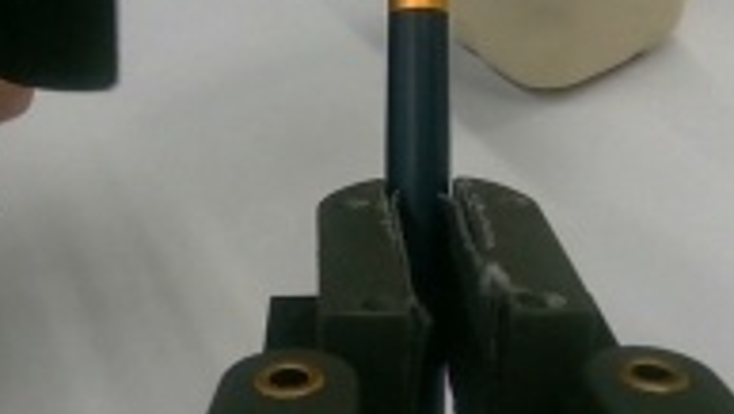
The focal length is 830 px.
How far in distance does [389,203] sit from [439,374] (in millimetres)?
21

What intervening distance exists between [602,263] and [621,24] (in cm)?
10.4

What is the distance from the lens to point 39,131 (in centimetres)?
36.4

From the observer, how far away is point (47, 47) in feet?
0.322

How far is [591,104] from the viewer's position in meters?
0.327

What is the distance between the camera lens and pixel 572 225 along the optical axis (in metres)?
0.278

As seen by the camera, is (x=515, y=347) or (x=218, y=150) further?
(x=218, y=150)

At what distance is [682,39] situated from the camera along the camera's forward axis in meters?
0.353

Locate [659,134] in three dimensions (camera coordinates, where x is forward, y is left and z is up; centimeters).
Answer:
(30.9, -10.8, 2.6)

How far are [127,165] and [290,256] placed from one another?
0.094 m

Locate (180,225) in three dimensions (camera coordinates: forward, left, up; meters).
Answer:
(0.305, 0.069, -0.007)

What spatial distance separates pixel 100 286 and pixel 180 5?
7.70 inches

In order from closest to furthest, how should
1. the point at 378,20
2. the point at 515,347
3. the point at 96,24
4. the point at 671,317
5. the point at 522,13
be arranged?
the point at 515,347, the point at 96,24, the point at 671,317, the point at 522,13, the point at 378,20

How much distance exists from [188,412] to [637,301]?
0.140 m

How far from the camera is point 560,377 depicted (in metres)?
0.075

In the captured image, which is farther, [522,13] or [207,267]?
[522,13]

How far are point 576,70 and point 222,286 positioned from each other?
0.520ft

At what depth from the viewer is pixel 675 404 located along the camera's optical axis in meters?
0.067

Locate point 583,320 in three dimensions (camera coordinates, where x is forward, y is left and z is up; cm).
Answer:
(7.4, -2.0, -1.0)

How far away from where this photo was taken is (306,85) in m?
0.363

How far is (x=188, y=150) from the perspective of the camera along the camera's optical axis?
339mm

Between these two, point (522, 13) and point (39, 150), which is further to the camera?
point (39, 150)

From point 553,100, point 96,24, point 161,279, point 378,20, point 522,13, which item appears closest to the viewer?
point 96,24
